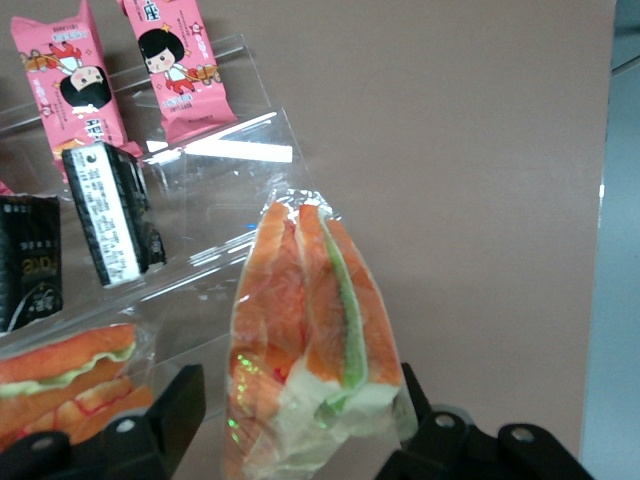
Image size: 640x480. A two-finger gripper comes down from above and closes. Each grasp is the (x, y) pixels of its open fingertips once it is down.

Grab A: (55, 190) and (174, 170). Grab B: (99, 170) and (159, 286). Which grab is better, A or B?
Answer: A

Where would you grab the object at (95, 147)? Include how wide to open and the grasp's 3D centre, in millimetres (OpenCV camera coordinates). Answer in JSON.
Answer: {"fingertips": [[57, 231], [193, 211]], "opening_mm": 78, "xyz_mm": [-118, -12, 229]}

